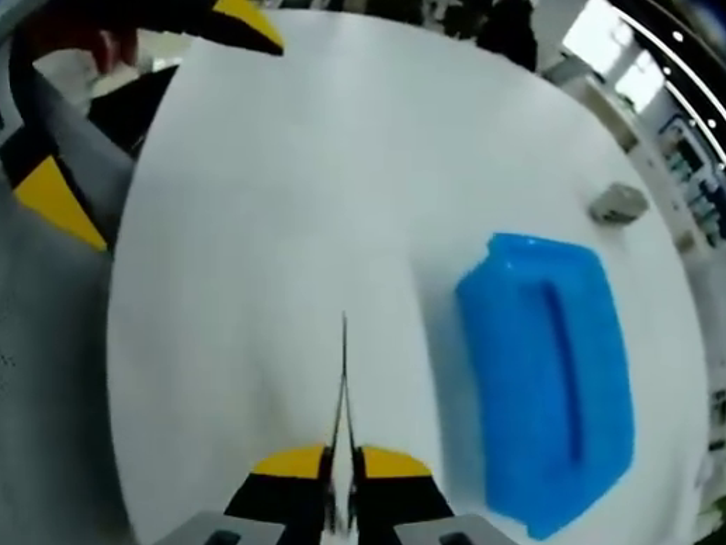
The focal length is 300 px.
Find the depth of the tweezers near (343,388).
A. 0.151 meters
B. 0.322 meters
A
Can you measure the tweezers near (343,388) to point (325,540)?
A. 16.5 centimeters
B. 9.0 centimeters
B
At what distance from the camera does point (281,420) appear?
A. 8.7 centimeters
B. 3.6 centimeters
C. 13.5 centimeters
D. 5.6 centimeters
C
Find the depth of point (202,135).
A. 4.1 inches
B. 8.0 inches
B
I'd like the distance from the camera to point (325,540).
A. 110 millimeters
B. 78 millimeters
A
